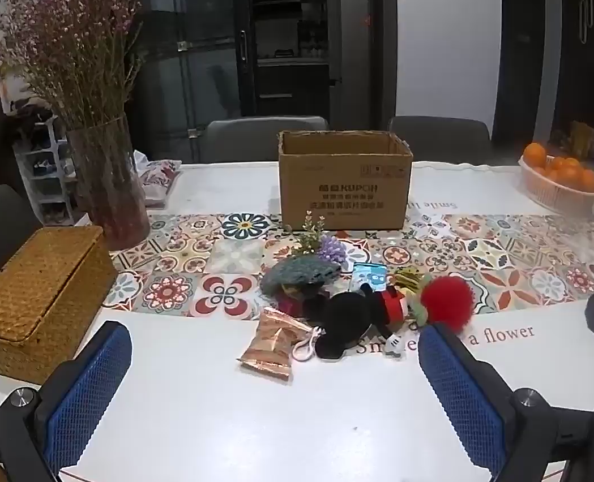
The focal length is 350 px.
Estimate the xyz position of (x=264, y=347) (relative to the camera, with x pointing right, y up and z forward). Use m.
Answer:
(-0.037, -0.124, 0.393)

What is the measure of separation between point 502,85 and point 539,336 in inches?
68.97

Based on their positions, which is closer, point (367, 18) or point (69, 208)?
point (367, 18)

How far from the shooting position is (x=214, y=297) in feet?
1.661

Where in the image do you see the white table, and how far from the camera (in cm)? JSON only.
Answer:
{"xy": [222, 452], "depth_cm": 30.7}

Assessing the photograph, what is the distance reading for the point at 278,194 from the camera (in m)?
0.778

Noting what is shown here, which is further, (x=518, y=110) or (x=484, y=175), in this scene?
(x=518, y=110)

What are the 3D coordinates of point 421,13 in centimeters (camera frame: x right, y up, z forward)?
(62.2, 108.1, 134.3)

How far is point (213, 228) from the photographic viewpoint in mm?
668

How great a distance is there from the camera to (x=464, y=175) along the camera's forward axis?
868mm

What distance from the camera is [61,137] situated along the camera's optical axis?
157.7 cm

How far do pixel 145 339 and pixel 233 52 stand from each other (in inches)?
63.15

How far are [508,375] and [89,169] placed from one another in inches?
28.12

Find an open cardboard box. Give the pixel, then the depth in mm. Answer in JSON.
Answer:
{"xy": [345, 186], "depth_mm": 595}

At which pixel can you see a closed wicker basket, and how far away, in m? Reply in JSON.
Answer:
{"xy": [38, 293], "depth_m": 0.365}

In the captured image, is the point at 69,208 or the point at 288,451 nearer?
the point at 288,451

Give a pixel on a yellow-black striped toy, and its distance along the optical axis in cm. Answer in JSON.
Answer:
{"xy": [409, 277], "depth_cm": 50.5}

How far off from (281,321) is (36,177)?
77.61 inches

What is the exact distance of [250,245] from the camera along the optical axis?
0.617m

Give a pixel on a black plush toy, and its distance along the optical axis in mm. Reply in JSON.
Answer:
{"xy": [343, 321], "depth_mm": 415}

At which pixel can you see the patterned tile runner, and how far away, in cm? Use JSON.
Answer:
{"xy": [532, 271], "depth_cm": 52.7}

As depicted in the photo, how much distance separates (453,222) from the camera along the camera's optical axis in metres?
0.668

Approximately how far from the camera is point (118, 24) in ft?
1.422
